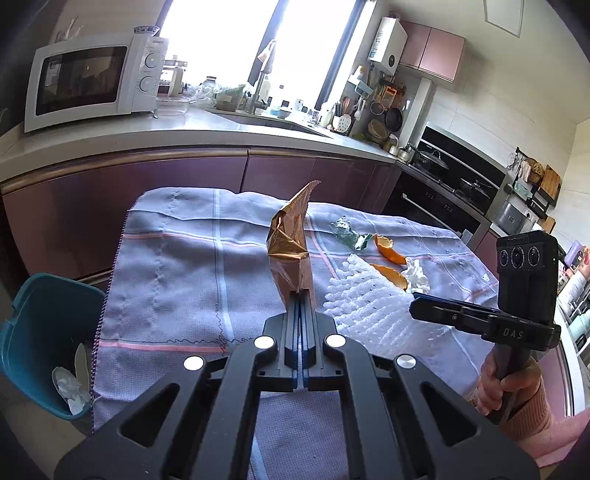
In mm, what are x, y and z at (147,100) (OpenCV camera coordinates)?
(-443, -407, 466)

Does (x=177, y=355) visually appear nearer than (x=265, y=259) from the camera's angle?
Yes

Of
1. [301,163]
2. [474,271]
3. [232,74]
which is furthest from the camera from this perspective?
[232,74]

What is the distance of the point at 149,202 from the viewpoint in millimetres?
297

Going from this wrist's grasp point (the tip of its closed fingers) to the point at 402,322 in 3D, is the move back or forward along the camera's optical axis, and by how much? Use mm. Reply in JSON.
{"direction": "forward", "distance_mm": 31}

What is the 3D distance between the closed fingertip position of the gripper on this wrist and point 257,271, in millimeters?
150

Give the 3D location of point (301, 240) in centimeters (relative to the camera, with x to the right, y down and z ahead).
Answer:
(0.2, 0.1, 13.8)

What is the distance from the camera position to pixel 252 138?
0.60 metres

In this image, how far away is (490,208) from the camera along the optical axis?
1427 millimetres

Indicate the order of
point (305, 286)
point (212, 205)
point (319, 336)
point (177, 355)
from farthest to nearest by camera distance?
point (212, 205), point (177, 355), point (305, 286), point (319, 336)

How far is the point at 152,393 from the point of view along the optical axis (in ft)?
0.16

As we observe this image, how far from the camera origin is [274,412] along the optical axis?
0.476ft

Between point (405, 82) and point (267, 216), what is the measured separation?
2.35 metres

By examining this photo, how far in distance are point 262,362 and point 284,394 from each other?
0.405ft

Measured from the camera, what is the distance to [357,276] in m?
0.20

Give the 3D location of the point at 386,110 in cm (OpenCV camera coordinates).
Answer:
(86.5, -125.1, 183.4)

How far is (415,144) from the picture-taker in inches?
72.05

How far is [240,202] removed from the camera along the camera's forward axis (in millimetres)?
364

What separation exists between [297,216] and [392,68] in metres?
2.22

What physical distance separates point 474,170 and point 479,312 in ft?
6.75

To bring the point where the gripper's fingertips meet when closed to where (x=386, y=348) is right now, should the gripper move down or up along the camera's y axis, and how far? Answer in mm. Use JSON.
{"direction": "down", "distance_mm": 48}

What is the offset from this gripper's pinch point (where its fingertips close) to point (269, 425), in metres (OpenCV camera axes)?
(-0.022, 0.114, 0.003)

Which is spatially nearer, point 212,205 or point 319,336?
point 319,336

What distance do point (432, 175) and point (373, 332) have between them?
1793mm

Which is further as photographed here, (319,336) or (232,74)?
(232,74)

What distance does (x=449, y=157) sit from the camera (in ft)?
5.17
